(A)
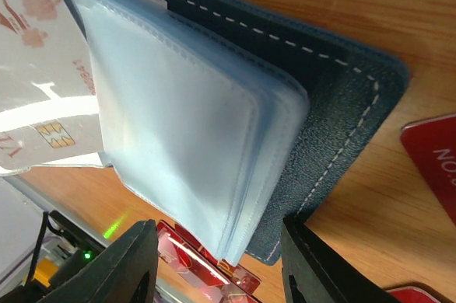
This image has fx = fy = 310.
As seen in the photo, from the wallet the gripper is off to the left.
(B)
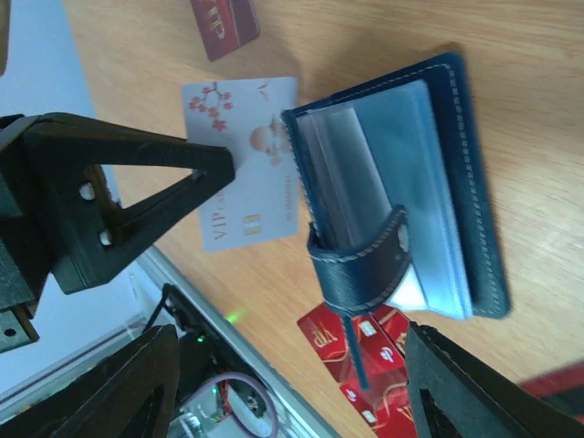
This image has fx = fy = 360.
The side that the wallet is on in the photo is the right.
